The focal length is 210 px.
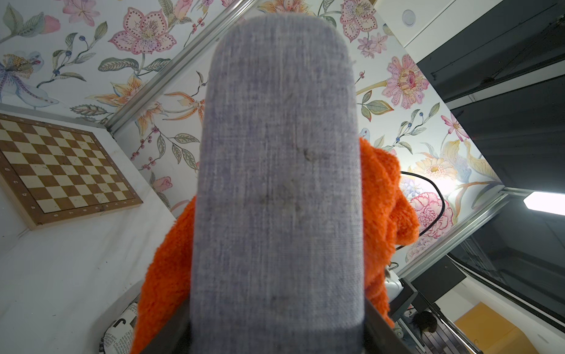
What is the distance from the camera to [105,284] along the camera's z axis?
36.4cm

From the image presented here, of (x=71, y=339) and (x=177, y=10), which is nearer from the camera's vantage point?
(x=71, y=339)

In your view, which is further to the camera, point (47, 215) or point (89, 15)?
point (89, 15)

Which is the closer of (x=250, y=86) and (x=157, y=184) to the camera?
(x=250, y=86)

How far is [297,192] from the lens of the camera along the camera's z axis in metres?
0.069

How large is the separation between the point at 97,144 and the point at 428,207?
1.054 metres

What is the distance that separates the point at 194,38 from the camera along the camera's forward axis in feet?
2.242

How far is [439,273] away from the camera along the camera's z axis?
0.829 metres

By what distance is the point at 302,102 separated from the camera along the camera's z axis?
0.072 m

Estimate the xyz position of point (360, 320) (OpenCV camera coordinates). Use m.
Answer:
(0.027, 0.046, 0.073)

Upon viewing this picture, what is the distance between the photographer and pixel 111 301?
357 mm

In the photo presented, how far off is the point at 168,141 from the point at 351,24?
2.444 ft

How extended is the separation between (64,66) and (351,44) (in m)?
0.820

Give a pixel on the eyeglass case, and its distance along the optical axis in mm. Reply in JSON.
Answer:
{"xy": [277, 186], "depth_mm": 69}

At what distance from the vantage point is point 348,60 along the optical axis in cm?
8.0

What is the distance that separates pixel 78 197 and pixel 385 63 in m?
0.926

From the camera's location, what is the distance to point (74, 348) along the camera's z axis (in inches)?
11.04

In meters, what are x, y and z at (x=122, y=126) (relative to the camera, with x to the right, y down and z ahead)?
(-0.577, -0.170, 0.720)
